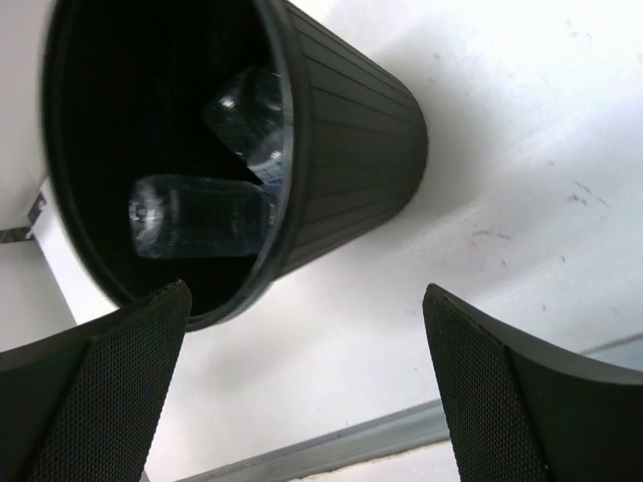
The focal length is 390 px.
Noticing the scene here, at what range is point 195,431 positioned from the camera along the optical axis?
72.0 cm

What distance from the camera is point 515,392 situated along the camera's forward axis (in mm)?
79

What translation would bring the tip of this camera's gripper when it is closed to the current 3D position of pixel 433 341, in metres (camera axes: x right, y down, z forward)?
(0.045, 0.016, -0.014)

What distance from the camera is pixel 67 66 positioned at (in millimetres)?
286

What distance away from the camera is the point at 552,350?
0.281 ft

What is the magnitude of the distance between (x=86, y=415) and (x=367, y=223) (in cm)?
26.8

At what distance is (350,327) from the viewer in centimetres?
49.8

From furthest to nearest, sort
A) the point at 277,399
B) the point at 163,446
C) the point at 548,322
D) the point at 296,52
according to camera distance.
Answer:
the point at 163,446 > the point at 277,399 > the point at 548,322 > the point at 296,52

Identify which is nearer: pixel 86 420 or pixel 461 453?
pixel 86 420

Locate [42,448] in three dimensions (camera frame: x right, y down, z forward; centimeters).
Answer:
(-5.2, 3.8, 7.3)

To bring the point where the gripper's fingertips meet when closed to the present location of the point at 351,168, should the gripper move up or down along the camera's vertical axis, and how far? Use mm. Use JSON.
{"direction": "up", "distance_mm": 66}

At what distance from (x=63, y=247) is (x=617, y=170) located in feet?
3.232

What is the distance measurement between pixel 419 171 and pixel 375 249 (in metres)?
0.107

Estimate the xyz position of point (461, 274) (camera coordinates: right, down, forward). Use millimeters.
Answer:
(146, 29, 412)

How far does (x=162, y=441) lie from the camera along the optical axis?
2.594 ft

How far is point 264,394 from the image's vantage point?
60.4 centimetres

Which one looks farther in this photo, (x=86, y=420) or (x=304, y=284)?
(x=304, y=284)

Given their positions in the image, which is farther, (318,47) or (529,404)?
(318,47)

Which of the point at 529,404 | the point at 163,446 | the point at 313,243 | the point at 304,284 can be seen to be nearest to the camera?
the point at 529,404

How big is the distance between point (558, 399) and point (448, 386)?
58mm

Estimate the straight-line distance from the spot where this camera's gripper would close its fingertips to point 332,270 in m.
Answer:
0.348

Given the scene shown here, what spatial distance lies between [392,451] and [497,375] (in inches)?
18.60

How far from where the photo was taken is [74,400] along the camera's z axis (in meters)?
0.081

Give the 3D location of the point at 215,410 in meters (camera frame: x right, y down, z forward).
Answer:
(-0.184, 0.282, 0.677)

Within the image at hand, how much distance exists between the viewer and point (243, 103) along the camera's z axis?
1.165 ft

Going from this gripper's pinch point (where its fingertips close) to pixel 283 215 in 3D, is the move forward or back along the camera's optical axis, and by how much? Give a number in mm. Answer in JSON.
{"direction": "forward", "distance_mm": 43}

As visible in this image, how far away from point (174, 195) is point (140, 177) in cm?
9.8
